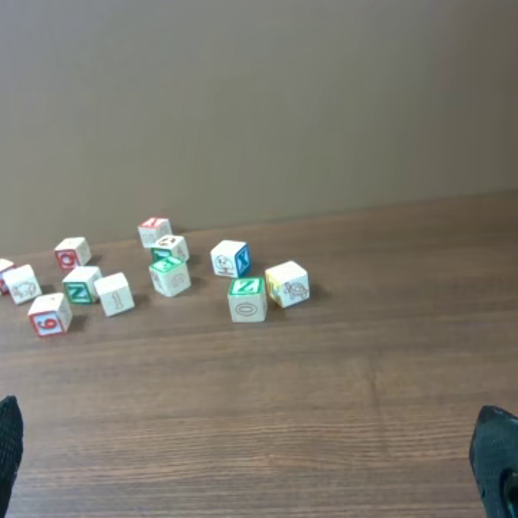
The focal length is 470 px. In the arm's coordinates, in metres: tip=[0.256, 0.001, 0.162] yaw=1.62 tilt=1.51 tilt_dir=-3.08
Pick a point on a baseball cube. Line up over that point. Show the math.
Baseball cube: pixel (112, 288)
Spot straight below the gripper: below the picture
Offset right in the picture ≈ -0.160 m
Offset up in the picture ≈ 0.332 m
Picture right, in the arm's axes = (cos(yaw), sin(yaw)) = (cos(1.62), sin(1.62)) = (-0.049, 0.999)
Picture up, in the arm's axes = (-sin(yaw), cos(yaw)) = (-0.999, -0.049)
Move = offset right × picture right + offset up × picture up = -0.160 × (-0.049, 0.999) + 0.332 × (-0.999, -0.049) = (-0.324, -0.176) m
Goal = tip + move = (0.256, 0.001) + (-0.324, -0.176) = (-0.068, -0.175) m
Distance to move = √((-0.324)² + (-0.176)²) = 0.369 m
Lined up to begin with (within 0.02 m)? 0.369 ≥ 0.02, so no
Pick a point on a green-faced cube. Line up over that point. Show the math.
Green-faced cube: pixel (246, 295)
Spot straight below the gripper: below the picture
Offset right in the picture ≈ -0.024 m
Offset up in the picture ≈ 0.290 m
Picture right, in the arm's axes = (cos(yaw), sin(yaw)) = (cos(1.62), sin(1.62)) = (-0.049, 0.999)
Picture up, in the arm's axes = (-sin(yaw), cos(yaw)) = (-0.999, -0.049)
Move = offset right × picture right + offset up × picture up = -0.024 × (-0.049, 0.999) + 0.290 × (-0.999, -0.049) = (-0.289, -0.038) m
Goal = tip + move = (0.256, 0.001) + (-0.289, -0.038) = (-0.033, -0.037) m
Distance to move = √((-0.289)² + (-0.038)²) = 0.291 m
Lined up to begin with (within 0.02 m)? 0.291 ≥ 0.02, so no
